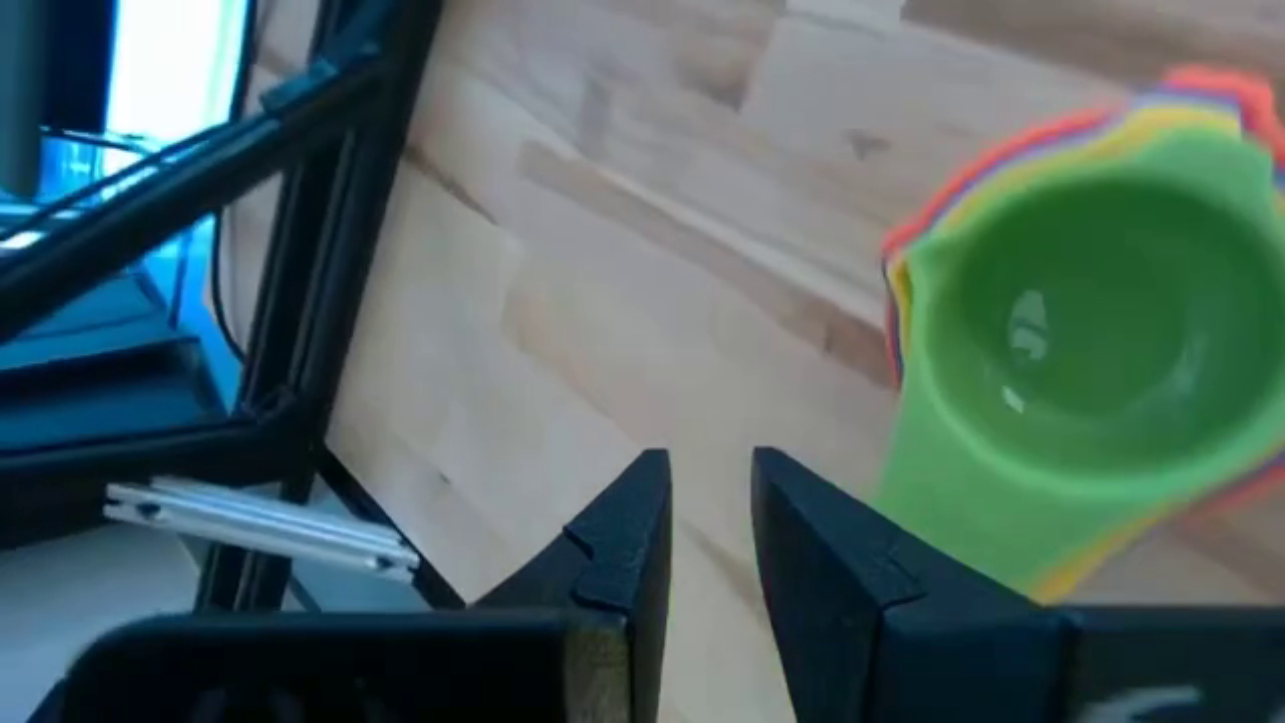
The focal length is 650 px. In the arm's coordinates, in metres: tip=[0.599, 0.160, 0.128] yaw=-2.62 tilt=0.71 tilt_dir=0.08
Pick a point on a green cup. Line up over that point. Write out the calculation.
Green cup: pixel (1085, 342)
Where the gripper would land: (926, 400)
Offset right in the image ≈ 0.045 m
Offset up in the image ≈ 0.022 m
Image right, in the arm's axes = (cos(yaw), sin(yaw)) = (cos(-2.62), sin(-2.62)) = (-0.867, -0.498)
Image up, in the arm's axes = (-sin(yaw), cos(yaw)) = (0.498, -0.867)
Move = offset right × image right + offset up × image up = 0.045 × (-0.867, -0.498) + 0.022 × (0.498, -0.867) = (-0.028, -0.041) m
Goal = tip + move = (0.599, 0.160) + (-0.028, -0.041) = (0.571, 0.119) m
Distance to move = √((-0.028)² + (-0.041)²) = 0.050 m
Lined up before the move (within 0.02 m)? 0.050 ≥ 0.02, so no
